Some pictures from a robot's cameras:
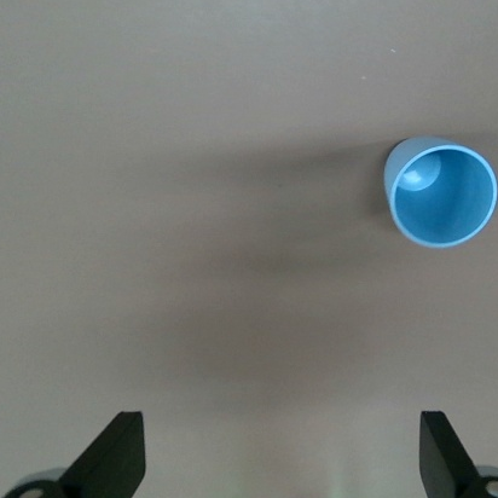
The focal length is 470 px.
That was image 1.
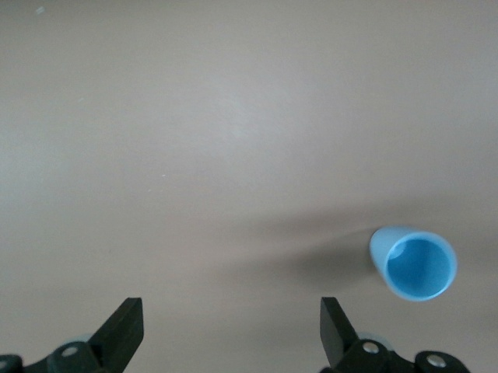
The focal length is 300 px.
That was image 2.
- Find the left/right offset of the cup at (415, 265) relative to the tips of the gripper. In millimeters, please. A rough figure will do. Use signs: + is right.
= +240
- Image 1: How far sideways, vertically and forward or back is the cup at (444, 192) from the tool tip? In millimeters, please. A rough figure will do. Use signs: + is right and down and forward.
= (+125, -86, +257)
